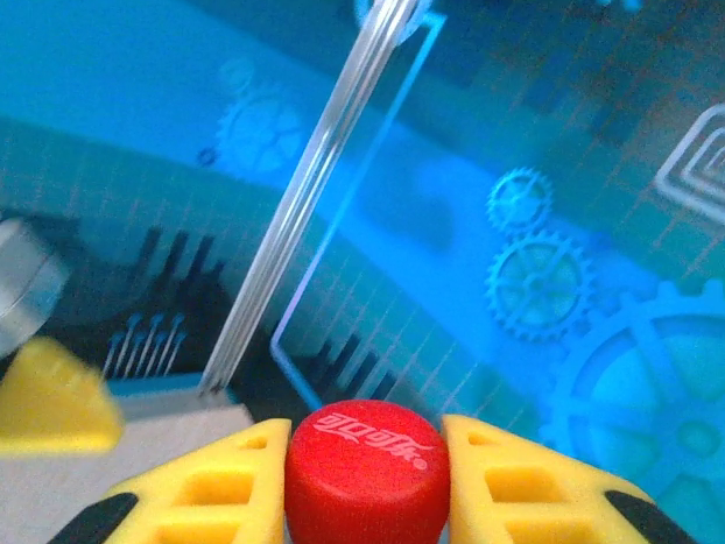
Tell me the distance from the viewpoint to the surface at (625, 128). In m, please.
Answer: 0.471 metres
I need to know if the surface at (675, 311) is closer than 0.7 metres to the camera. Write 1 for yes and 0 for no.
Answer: 1
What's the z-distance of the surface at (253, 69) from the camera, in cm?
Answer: 61.7 centimetres
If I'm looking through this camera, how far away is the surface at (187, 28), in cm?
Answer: 54.1 centimetres
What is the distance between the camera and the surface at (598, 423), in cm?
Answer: 46.7 centimetres
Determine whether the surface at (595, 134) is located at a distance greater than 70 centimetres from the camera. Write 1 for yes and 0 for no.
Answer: 0
